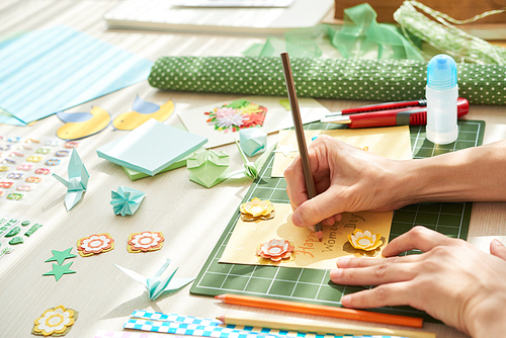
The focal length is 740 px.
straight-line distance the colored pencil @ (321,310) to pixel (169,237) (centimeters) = 18
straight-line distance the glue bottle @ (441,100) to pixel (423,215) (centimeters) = 14
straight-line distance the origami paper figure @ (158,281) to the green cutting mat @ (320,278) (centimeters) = 14
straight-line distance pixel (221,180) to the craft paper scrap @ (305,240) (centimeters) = 14
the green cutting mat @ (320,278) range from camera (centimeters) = 63
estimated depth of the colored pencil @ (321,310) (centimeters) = 60
